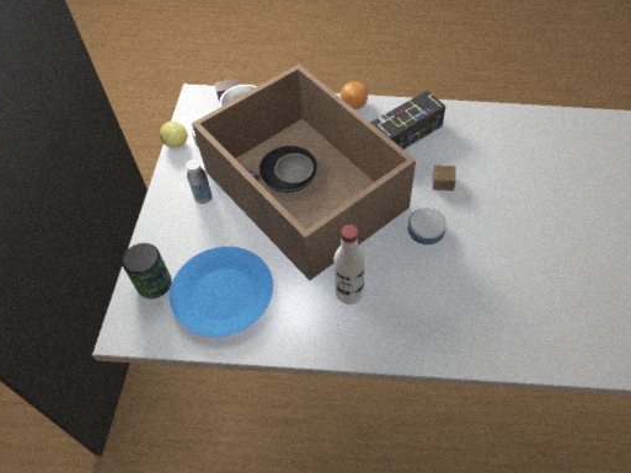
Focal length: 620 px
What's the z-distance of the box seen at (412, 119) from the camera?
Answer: Around 4.9 ft.
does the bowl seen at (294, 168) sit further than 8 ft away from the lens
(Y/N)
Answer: N.
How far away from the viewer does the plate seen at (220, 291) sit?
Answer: Around 4.3 ft.
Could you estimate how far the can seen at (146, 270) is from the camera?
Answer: Around 4.1 ft.
